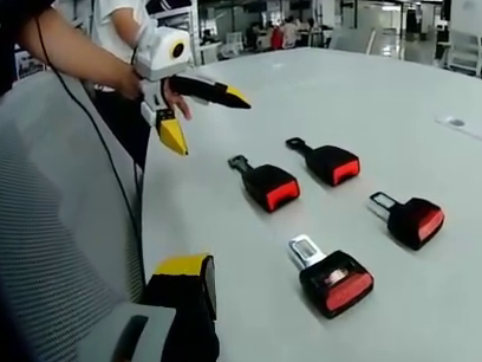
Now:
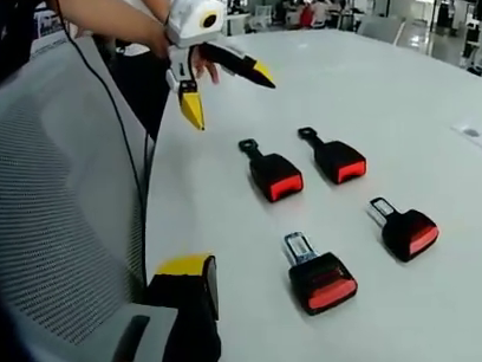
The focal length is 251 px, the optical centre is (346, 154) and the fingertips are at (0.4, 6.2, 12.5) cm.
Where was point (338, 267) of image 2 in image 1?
[351, 263]
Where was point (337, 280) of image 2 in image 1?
[351, 277]
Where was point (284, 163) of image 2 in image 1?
[277, 172]
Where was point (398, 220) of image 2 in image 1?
[401, 211]
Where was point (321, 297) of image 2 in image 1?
[337, 297]
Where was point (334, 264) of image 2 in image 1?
[346, 261]
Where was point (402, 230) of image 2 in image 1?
[406, 217]
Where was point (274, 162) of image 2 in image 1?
[268, 172]
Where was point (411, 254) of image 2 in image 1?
[422, 241]
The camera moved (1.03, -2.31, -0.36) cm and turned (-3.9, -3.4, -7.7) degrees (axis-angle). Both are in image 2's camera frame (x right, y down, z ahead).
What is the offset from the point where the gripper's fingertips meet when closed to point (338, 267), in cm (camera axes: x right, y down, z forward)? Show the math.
Same point in image 1: (351, 263)
Lens distortion: too large to triangulate
Depth by eye ~ 21.1 cm
Right of the camera ~ -0.7 cm
Down from the camera ~ 10.3 cm
From the fingertips = (right, down, depth) - fingertips = (-0.7, 10.3, 21.1) - (0.4, 6.2, 12.5) = (-1.1, 4.1, 8.6) cm
If I closed now, would that point be between the fingertips? no
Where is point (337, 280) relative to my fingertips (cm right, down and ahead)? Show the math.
Same point in image 1: (351, 277)
Lens distortion: too large to triangulate
Depth by eye ~ 20.0 cm
Right of the camera ~ -0.8 cm
Down from the camera ~ 11.1 cm
From the fingertips = (right, down, depth) - fingertips = (-0.8, 11.1, 20.0) - (0.4, 6.2, 12.5) = (-1.2, 4.9, 7.5) cm
If I closed now, would that point be between the fingertips? no
